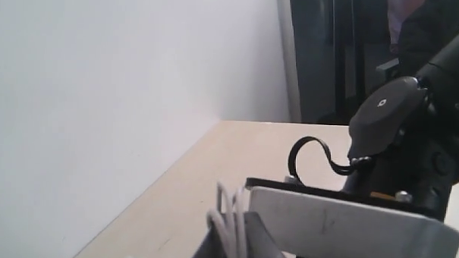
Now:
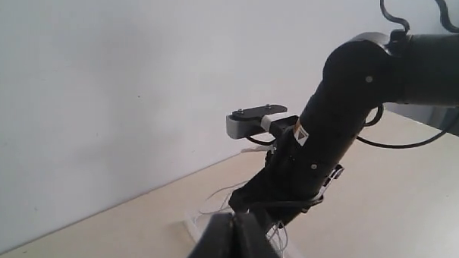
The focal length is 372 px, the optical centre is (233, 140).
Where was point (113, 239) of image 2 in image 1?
out of view
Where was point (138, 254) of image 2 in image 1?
out of view
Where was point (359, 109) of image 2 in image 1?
moved
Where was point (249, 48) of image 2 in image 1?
[78, 120]
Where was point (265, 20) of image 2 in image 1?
[84, 90]
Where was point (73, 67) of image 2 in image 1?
out of view
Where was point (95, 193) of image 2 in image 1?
out of view
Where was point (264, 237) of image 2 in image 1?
on the gripper
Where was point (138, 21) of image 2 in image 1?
out of view
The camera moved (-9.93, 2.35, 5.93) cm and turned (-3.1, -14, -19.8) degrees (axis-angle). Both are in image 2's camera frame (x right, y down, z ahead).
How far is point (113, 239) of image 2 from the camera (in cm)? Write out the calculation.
Same point in image 1: out of view, so can't triangulate
Estimated depth ~ 51.2 cm
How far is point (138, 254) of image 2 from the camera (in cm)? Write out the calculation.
Same point in image 1: out of view, so can't triangulate
Estimated depth ~ 48.9 cm
